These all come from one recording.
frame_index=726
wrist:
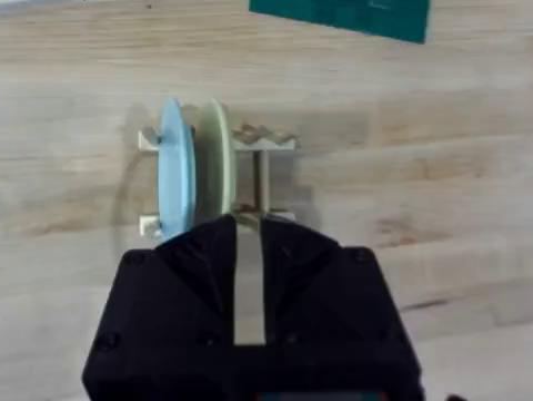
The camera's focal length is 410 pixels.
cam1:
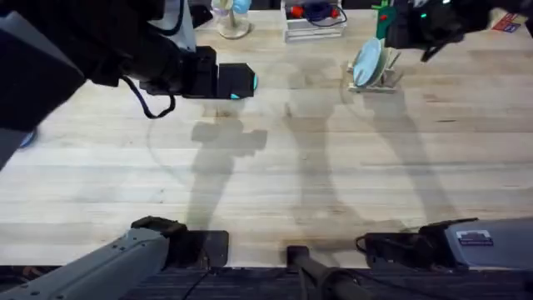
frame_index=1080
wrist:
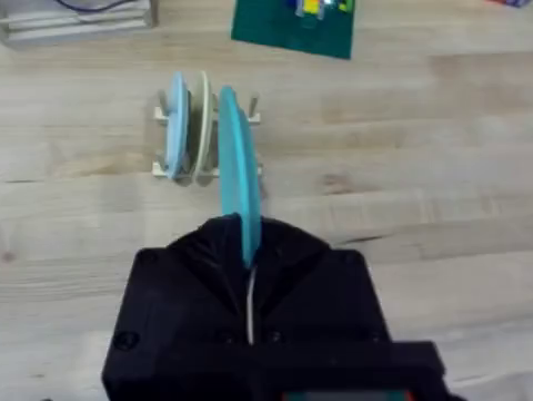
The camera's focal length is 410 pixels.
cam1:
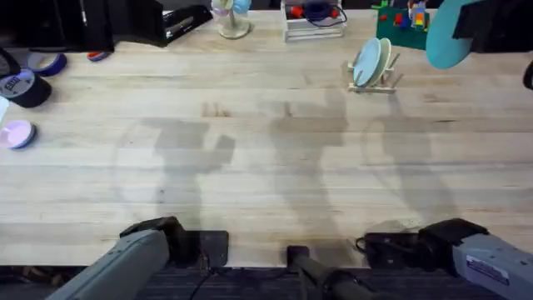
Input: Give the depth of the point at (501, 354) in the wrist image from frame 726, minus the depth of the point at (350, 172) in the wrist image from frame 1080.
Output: -11.6 cm
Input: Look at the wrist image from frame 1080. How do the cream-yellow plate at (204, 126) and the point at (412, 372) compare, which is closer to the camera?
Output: the point at (412, 372)
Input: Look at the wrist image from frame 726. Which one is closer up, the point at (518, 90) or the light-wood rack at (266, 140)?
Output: the light-wood rack at (266, 140)
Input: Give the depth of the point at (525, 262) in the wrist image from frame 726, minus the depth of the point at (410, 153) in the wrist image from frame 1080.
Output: -13.2 cm
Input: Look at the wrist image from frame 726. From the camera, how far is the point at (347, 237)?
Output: 36.5 cm
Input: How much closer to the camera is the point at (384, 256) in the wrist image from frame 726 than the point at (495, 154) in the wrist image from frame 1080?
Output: 17.9 cm
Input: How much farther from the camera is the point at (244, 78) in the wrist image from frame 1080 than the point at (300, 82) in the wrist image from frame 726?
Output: 16.4 cm
